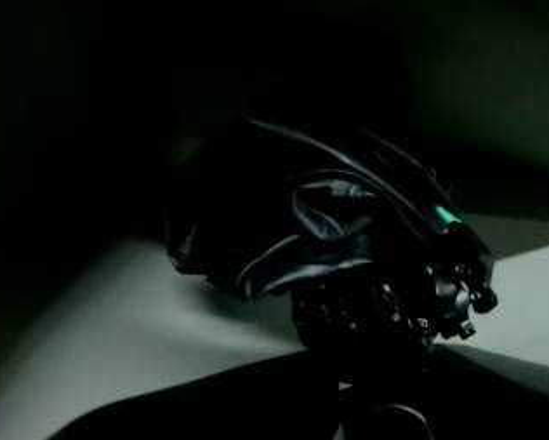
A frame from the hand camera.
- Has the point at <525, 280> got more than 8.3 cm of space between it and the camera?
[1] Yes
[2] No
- [1]
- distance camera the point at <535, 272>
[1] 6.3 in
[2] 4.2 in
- [2]
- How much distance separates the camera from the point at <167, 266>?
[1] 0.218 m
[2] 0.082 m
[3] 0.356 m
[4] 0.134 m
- [1]
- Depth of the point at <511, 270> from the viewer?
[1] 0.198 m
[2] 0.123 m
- [2]
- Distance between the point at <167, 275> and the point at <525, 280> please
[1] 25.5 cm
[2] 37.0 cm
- [1]
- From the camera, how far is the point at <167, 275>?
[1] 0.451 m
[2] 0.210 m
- [2]
